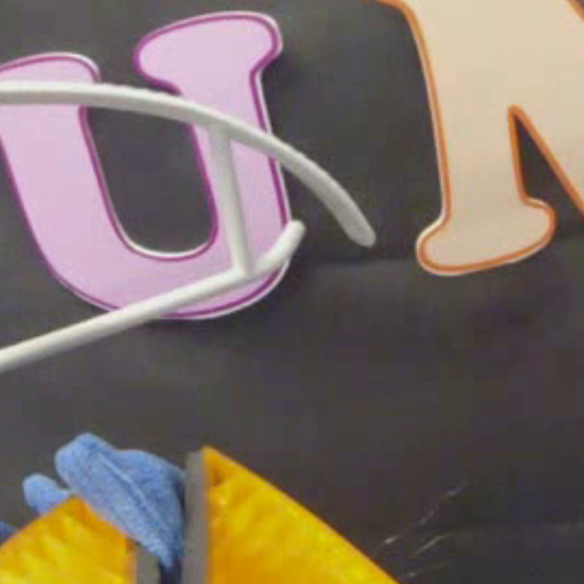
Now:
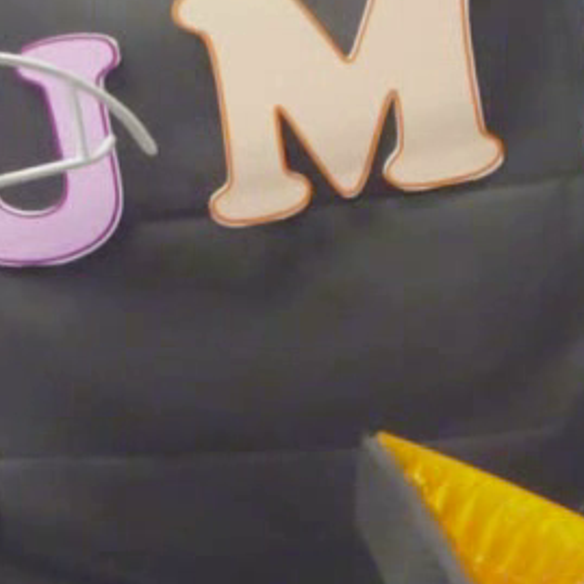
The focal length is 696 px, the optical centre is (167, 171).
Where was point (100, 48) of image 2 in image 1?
[253, 32]
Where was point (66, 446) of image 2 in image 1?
hidden
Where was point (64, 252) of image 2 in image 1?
[219, 312]
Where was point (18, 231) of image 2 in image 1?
[158, 281]
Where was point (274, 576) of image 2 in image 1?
out of view
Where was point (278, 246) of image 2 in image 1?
[502, 298]
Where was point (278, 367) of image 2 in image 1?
[499, 451]
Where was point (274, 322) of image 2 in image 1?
[499, 397]
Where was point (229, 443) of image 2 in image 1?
[425, 536]
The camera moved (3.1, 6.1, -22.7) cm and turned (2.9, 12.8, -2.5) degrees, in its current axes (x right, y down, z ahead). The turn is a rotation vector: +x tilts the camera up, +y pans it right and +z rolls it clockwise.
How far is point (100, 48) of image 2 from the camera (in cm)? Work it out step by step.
Match in image 1: (253, 32)
Lens distortion: too large to triangulate
Estimated depth: about 77.9 cm
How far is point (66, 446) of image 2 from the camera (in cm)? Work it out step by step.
Match in image 1: hidden, so can't triangulate
Estimated depth: about 84.6 cm
